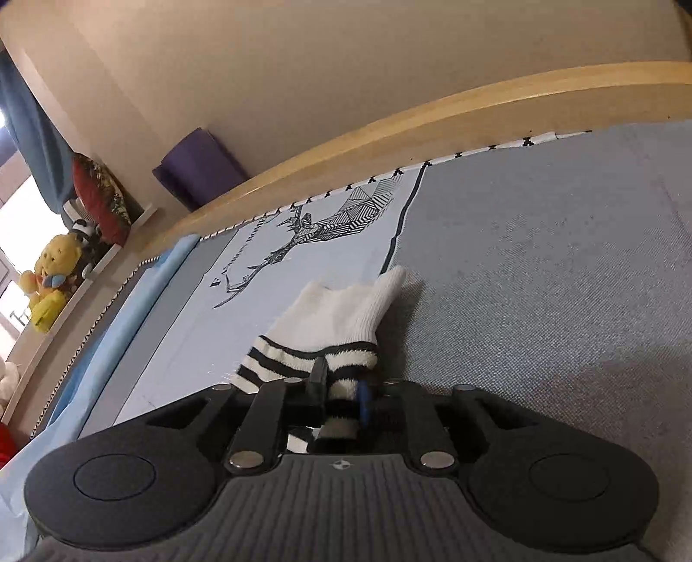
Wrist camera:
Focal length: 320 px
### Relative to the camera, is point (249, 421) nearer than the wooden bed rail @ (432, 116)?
Yes

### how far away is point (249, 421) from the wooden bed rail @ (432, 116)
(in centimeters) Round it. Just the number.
28

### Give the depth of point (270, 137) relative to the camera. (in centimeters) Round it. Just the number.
78

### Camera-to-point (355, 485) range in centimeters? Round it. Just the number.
5

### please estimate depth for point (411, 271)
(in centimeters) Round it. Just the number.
19

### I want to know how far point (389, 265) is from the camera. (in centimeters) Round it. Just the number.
21

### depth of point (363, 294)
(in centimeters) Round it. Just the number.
16

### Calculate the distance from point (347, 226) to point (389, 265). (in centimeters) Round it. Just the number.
8

